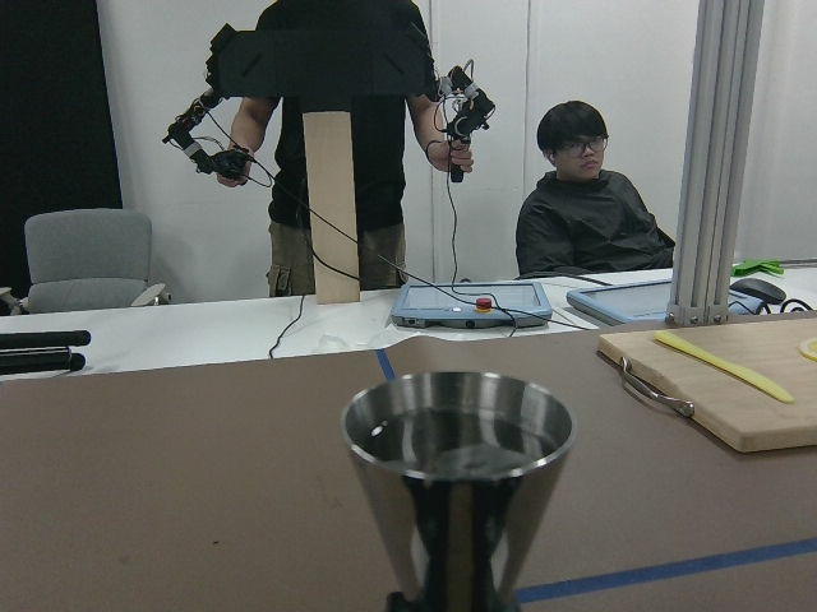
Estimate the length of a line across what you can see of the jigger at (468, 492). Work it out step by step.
Physical size ≈ 6.1 cm
Opposite edges: (365, 492), (552, 492)
Size in the image = 552 − 365 = 187 px
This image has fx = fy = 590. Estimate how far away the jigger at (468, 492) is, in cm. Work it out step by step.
Distance from the camera = focal length × physical size / size in the image = 590 × 6.1 / 187 = 19.2 cm
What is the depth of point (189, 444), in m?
0.482
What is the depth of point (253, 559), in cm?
34.8
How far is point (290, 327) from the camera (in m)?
1.119
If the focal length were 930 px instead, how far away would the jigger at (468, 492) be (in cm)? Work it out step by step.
Distance from the camera = focal length × physical size / size in the image = 930 × 6.1 / 187 = 30.3 cm
